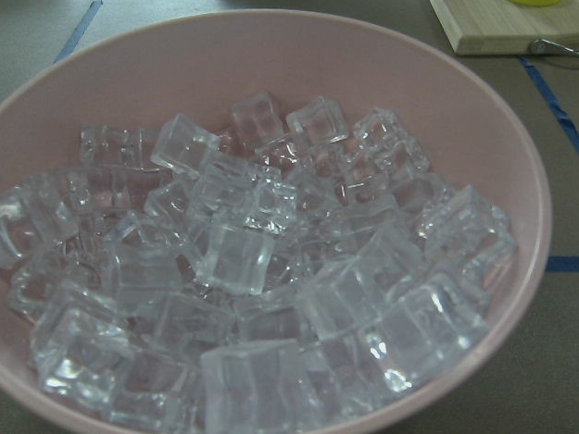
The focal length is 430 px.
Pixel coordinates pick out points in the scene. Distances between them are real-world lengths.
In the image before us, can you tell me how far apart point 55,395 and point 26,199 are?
0.269 ft

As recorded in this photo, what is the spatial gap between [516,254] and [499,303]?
0.78 inches

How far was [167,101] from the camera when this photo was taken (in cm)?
22.0

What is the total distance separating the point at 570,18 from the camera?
38.7cm

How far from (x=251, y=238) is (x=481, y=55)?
0.319 m

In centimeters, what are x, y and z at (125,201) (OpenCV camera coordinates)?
(-7.6, -0.7, 19.9)

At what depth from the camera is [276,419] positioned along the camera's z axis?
0.331 ft

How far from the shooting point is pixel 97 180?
19.3cm

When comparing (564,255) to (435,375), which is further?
(564,255)

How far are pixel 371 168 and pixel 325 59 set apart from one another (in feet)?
0.201

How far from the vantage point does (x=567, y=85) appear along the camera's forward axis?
35.1 centimetres

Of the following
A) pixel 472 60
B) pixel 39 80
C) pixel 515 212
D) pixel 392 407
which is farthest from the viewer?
pixel 472 60

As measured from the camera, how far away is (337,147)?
0.221 m

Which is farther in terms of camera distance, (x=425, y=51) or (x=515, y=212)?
(x=425, y=51)

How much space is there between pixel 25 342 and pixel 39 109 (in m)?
0.102

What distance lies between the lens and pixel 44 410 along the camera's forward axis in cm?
10.1

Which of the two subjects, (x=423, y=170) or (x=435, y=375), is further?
(x=423, y=170)

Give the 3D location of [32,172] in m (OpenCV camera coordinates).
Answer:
(-0.107, -0.018, 0.179)

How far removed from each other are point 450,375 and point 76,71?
7.56 inches

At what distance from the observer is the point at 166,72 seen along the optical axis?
21.6 cm

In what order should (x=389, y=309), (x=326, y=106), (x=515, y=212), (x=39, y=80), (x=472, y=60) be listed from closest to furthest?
(x=389, y=309) < (x=515, y=212) < (x=39, y=80) < (x=326, y=106) < (x=472, y=60)

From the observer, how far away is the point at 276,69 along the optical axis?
8.93 inches

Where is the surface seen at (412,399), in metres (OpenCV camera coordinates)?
(0.030, 0.044, 0.103)
